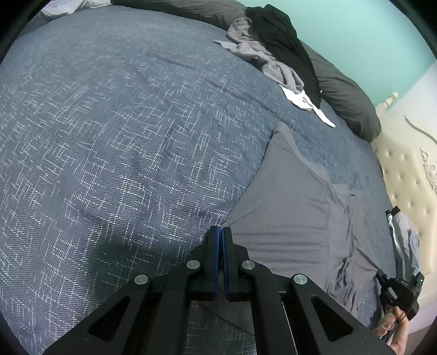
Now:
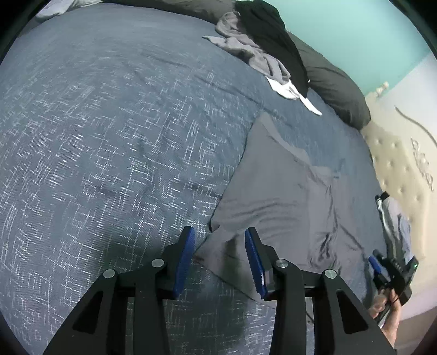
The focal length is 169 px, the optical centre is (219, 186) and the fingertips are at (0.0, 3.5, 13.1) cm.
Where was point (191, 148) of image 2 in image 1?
[199, 164]
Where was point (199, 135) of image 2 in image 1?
[209, 148]
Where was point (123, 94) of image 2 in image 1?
[119, 96]
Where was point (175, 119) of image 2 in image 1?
[181, 127]
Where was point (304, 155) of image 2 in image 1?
[323, 172]
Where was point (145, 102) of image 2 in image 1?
[145, 106]
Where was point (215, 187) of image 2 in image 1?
[227, 214]
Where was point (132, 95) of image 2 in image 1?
[131, 97]
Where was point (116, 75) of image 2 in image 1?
[114, 74]
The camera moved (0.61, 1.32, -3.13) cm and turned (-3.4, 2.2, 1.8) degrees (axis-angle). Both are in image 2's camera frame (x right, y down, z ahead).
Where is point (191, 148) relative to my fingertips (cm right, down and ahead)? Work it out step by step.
Same point in image 1: (199, 164)
Lens distortion: small
With the camera's turn undone = (199, 164) rotated by (3.4, -2.2, -1.8) degrees = (191, 154)
Disparity in y = 154 - 148 = 6 px, too small to triangulate
Depth by eye ~ 16.7 cm
Right of the camera ~ -2.9 cm
Down from the camera ~ -3.9 cm
From the fingertips = (right, down, depth) - fingertips = (-2.9, -3.9, 16.7) - (0.0, 3.5, 13.1) = (-2.9, -7.4, 3.6) cm
If I closed now, would that point be between the fingertips? no
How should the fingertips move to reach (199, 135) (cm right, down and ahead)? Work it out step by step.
Same point in image 1: (209, 148)
Lens distortion: small
With the camera's turn undone = (209, 148) rotated by (3.4, -2.2, -1.8) degrees = (201, 138)
Disparity in y = 138 - 135 = 3 px, too small to triangulate
Depth by eye ~ 17.8 cm
Right of the camera ~ -2.2 cm
Down from the camera ~ -5.6 cm
From the fingertips = (right, down, depth) - fingertips = (-2.2, -5.6, 17.8) - (0.0, 3.5, 13.1) = (-2.2, -9.1, 4.7) cm
If I closed now, would that point be between the fingertips? no
